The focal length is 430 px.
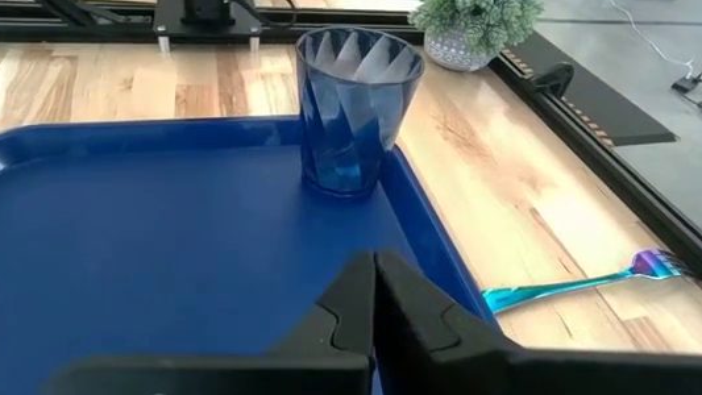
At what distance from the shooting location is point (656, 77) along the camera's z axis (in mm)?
2858

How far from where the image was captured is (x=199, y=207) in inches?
12.58

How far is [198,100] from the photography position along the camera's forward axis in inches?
16.76

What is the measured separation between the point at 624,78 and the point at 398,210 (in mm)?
3044

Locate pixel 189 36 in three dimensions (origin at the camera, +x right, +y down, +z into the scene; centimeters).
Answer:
(-18.8, -18.7, 48.7)

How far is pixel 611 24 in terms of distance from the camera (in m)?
3.53

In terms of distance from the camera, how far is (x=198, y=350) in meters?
0.24

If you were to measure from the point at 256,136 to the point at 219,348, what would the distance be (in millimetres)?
197

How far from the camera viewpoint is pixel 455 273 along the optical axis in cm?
28.9

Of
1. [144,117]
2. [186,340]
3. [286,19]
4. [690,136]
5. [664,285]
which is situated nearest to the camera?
[186,340]

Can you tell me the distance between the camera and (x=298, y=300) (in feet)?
0.90

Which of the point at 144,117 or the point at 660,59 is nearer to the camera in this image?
the point at 144,117

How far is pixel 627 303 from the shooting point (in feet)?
1.04

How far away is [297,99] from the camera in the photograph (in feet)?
1.49

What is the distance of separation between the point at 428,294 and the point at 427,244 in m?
0.24

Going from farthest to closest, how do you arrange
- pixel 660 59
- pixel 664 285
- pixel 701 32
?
pixel 701 32 → pixel 660 59 → pixel 664 285

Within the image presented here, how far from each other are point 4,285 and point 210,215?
132 mm

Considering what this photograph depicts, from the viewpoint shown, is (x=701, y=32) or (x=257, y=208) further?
(x=701, y=32)

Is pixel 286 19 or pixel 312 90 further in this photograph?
pixel 286 19

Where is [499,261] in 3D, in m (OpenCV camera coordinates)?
(0.111, 0.048, 0.329)

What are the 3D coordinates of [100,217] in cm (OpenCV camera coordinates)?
(-18.0, 1.5, 29.7)

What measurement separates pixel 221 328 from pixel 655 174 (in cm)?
228.9

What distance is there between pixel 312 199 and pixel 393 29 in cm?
34.6
